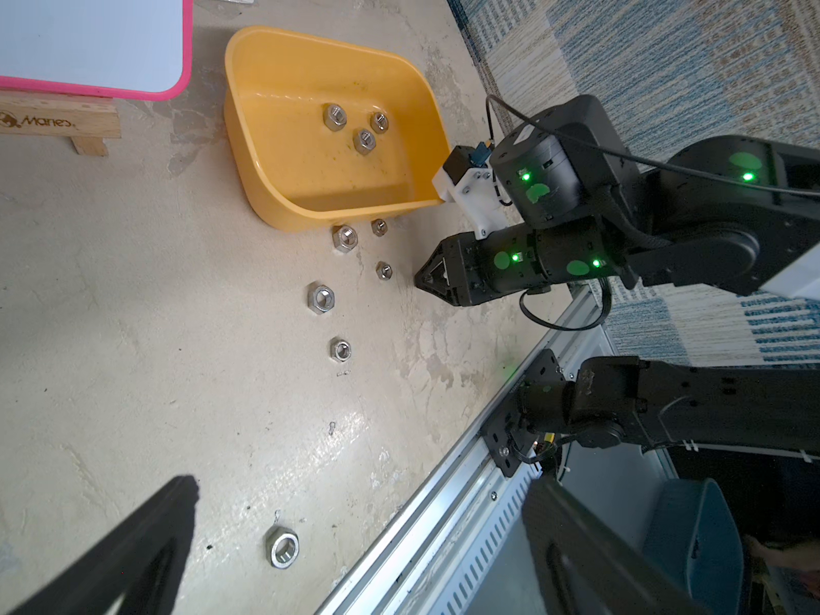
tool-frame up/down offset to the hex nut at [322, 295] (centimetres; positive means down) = 7
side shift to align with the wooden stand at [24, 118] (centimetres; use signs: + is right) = -20
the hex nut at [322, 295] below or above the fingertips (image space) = above
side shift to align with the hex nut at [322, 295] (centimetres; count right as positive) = -4
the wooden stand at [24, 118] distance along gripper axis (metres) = 0.16
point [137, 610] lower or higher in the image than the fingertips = lower
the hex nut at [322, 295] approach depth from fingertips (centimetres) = 25
